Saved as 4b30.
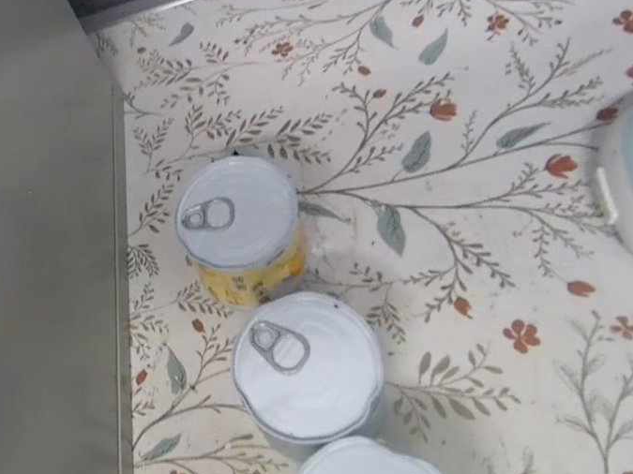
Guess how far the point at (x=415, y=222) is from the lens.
approximately 45.0 cm
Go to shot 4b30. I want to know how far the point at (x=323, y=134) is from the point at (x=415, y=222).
approximately 9.0 cm
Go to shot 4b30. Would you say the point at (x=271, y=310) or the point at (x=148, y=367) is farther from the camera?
the point at (x=148, y=367)
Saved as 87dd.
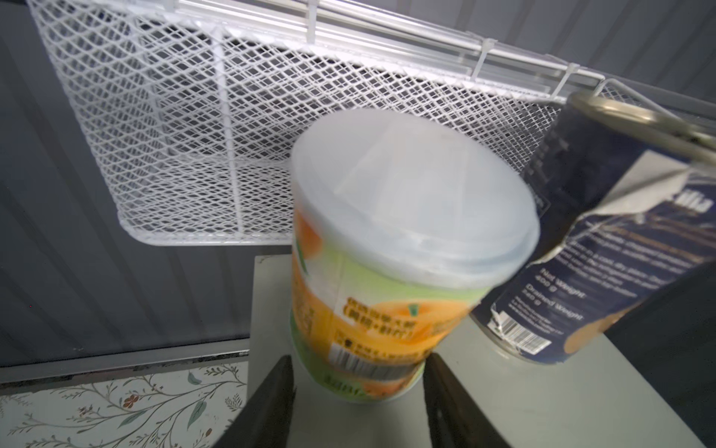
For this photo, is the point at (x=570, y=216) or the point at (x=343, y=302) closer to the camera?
the point at (x=343, y=302)
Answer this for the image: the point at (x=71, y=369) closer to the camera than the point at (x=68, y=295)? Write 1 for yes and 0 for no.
0
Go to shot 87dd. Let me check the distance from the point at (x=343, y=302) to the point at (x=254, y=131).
approximately 8.8 cm
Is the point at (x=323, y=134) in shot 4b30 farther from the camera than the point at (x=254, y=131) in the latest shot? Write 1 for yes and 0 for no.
1
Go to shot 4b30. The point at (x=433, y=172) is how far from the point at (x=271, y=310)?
approximately 15.6 cm
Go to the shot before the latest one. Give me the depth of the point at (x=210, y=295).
approximately 44.0 cm
